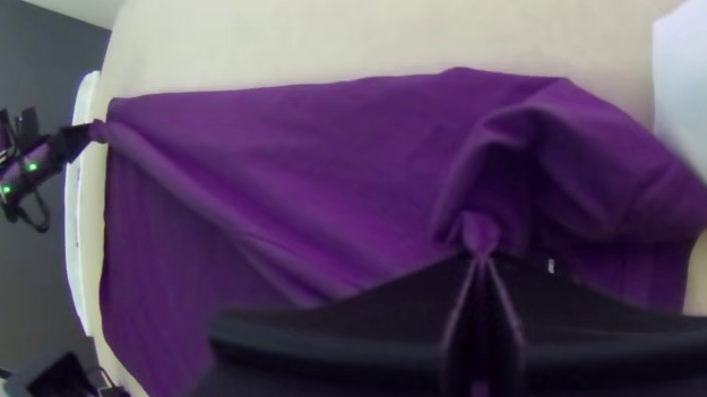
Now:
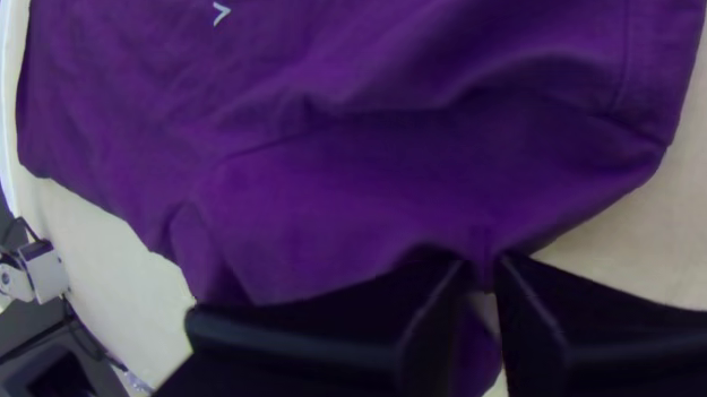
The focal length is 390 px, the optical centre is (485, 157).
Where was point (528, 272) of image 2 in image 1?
on the gripper
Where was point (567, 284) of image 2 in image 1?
on the gripper
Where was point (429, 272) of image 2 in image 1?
on the gripper
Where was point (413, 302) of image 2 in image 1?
on the gripper
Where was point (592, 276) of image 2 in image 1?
out of view
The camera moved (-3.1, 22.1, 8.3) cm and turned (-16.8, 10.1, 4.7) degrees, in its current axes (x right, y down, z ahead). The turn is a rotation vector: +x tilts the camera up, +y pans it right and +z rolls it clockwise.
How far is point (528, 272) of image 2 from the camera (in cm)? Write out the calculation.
In image 1: it moves with the camera, so can't triangulate
Estimated depth ≈ 7.9 cm
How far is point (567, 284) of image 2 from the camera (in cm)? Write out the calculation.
In image 1: it moves with the camera, so can't triangulate
Estimated depth ≈ 7.1 cm
